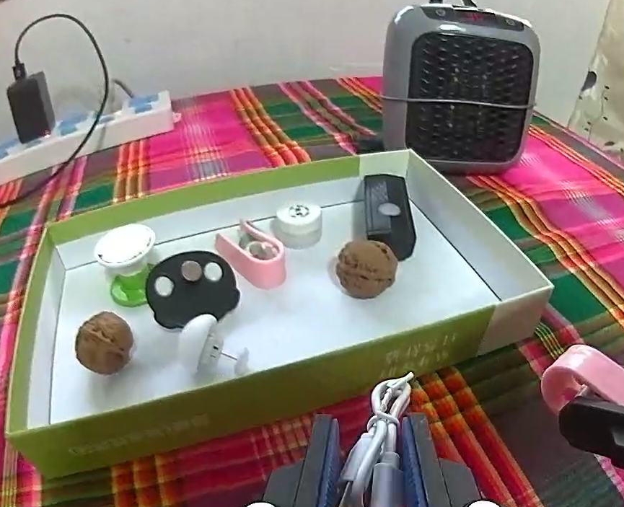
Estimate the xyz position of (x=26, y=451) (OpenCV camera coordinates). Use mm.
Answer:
(-113, 69, 133)

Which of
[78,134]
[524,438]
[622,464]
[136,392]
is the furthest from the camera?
[78,134]

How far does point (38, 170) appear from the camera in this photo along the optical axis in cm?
39.0

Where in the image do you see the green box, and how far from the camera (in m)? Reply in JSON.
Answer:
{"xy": [253, 407], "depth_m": 0.160}

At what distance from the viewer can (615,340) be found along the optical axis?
0.20 metres

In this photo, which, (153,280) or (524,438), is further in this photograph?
(153,280)

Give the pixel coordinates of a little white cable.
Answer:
(372,458)

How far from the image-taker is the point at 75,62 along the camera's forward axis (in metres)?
0.49

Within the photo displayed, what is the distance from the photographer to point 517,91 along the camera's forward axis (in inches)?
11.41

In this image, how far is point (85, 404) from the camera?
178 mm

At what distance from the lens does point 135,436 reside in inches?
5.84

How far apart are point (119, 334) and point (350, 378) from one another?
0.342ft

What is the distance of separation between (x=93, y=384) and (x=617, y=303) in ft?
0.96

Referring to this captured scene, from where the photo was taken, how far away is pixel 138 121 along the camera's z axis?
411 millimetres

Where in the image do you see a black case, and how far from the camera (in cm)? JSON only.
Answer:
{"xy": [387, 216], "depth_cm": 24.8}

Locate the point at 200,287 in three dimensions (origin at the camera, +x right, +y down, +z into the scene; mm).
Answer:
(-55, 16, 213)

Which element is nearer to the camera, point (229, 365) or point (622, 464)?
point (622, 464)

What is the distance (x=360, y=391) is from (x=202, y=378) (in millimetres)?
71

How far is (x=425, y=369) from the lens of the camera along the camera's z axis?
184 mm

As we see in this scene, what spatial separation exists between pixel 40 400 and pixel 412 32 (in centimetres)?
30.7
